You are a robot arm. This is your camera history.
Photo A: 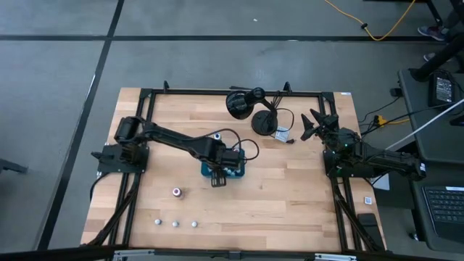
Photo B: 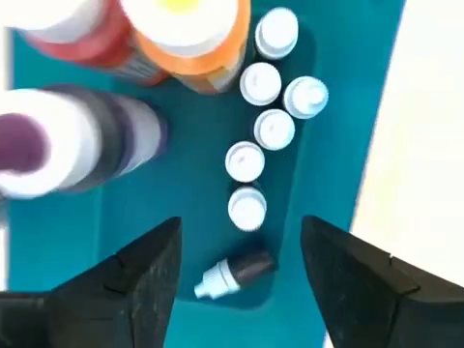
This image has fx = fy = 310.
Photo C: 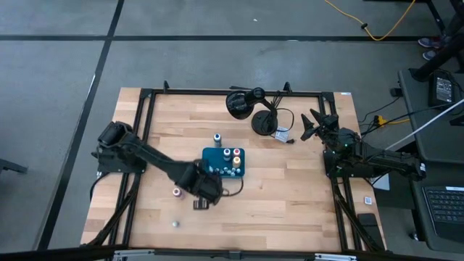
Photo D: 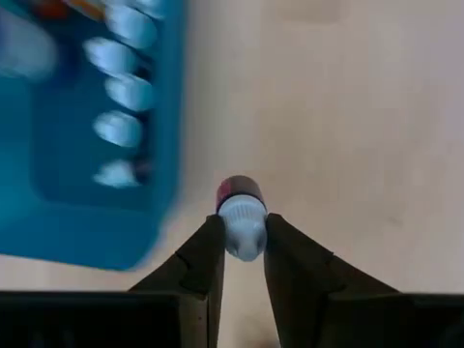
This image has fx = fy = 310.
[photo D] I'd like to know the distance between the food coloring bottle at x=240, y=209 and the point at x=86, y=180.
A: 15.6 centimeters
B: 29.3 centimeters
A: 15.6 centimeters
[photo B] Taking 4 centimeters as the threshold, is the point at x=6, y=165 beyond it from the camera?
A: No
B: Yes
B: Yes
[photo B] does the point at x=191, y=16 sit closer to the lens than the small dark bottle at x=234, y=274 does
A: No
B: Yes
B: Yes
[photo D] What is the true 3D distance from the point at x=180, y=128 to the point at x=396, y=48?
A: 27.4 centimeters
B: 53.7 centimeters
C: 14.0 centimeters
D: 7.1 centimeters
C: 14.0 centimeters
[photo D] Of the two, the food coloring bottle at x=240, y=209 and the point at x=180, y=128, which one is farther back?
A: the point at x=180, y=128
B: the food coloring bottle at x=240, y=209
A: the point at x=180, y=128
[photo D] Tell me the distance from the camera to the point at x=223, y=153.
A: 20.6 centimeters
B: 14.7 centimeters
A: 20.6 centimeters
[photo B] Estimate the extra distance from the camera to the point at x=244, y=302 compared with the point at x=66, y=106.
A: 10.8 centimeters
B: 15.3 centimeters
A: 10.8 centimeters
